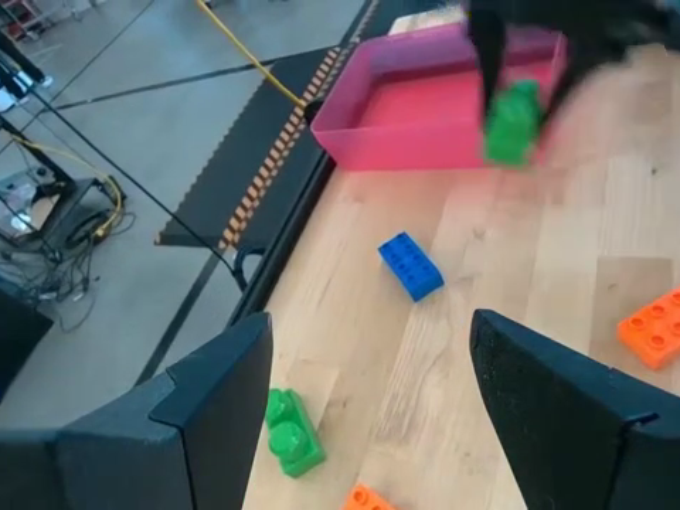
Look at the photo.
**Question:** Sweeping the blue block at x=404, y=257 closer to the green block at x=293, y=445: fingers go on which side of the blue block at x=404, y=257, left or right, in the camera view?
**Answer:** Right

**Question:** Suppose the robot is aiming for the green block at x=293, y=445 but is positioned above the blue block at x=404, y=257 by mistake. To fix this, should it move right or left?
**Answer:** Left

